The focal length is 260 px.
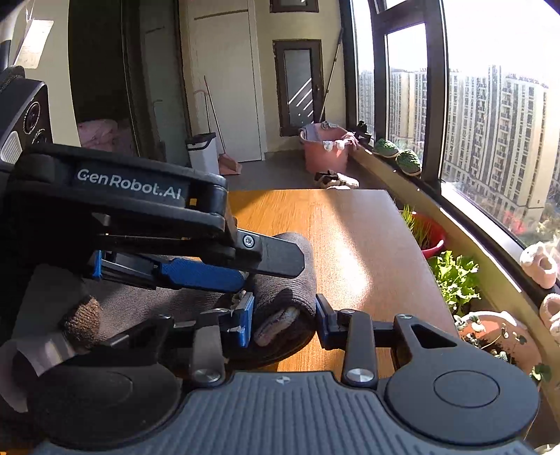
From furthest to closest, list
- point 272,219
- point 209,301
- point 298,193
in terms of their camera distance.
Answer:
point 298,193 → point 272,219 → point 209,301

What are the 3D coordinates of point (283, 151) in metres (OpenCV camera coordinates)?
(0.015, -0.901, 2.586)

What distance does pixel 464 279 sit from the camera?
0.749 meters

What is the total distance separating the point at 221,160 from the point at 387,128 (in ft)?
4.636

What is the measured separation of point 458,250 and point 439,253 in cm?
9.2

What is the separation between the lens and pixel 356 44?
1889 mm

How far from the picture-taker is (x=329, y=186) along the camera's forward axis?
1679 mm

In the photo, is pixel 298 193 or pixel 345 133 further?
pixel 345 133

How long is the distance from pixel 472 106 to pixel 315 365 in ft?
4.118

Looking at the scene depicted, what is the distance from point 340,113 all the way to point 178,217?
8.807 ft

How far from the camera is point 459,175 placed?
1050mm

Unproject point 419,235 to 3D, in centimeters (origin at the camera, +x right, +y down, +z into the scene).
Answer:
(61.0, -2.4, 105.8)

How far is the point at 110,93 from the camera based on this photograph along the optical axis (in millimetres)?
1370

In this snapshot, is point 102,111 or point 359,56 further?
point 359,56

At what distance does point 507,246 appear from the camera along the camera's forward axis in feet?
2.308

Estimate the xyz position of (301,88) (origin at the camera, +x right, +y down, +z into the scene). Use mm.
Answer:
(194, -1477, 2254)

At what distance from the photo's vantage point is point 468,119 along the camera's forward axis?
2.889 ft

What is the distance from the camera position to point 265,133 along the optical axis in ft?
8.091

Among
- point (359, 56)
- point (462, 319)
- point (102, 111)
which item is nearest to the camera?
point (462, 319)

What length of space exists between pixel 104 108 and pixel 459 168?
2.362 metres

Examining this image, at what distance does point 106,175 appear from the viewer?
0.077 m

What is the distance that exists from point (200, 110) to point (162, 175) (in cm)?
258.3

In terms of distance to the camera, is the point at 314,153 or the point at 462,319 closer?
the point at 462,319
